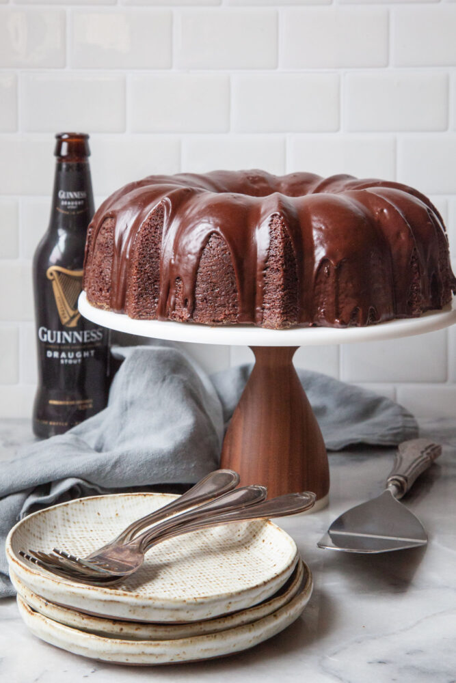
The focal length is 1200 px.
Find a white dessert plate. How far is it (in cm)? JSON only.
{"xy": [167, 647], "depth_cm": 60.7}
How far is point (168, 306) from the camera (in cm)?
75.3
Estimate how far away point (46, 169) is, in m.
1.031
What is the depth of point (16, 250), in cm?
104.9
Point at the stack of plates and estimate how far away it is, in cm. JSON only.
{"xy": [164, 589], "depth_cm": 65.1}
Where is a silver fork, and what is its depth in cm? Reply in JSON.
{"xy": [194, 522], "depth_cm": 69.5}
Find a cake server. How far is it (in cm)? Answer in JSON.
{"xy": [386, 508], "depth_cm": 77.7}
